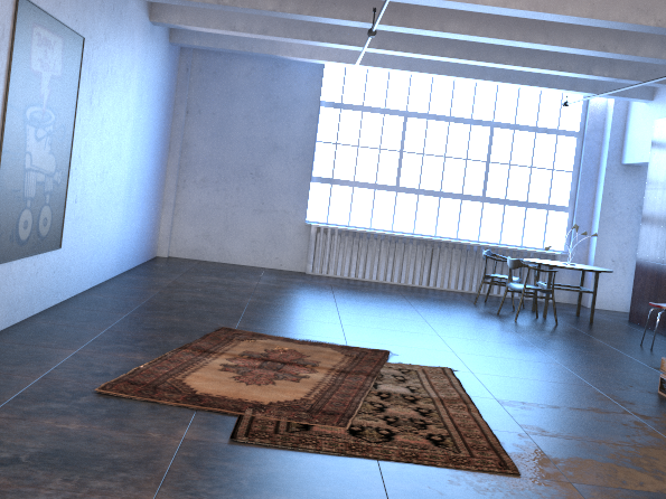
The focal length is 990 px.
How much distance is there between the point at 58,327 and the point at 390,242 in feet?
29.8

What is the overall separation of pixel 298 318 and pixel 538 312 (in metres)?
5.27

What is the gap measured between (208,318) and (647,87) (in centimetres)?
877

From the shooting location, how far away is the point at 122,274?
1345 centimetres

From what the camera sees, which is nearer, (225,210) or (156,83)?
(156,83)

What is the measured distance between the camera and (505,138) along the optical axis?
17.3m

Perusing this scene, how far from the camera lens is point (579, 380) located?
9241 millimetres

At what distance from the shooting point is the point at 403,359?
923 cm

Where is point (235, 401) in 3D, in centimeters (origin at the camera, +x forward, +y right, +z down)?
(659, -64, 100)

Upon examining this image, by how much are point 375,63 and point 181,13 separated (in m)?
3.43

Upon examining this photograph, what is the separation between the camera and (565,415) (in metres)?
7.56

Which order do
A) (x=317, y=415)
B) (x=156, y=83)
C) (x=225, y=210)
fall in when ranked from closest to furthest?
1. (x=317, y=415)
2. (x=156, y=83)
3. (x=225, y=210)

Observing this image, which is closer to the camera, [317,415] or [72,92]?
[317,415]

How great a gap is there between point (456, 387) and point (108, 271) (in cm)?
608

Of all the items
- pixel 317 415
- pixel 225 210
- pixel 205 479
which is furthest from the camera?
pixel 225 210

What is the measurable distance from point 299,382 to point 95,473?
2820 mm

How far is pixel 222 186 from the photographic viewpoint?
17.1 metres

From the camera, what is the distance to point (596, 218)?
56.1 ft

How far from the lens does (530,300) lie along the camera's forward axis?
17054 mm

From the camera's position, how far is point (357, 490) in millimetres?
5031

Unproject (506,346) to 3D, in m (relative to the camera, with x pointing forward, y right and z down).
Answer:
(10.98, 1.91, 1.06)

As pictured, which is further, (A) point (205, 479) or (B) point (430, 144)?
(B) point (430, 144)

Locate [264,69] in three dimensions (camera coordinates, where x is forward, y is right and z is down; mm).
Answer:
(16976, -1181, -3098)
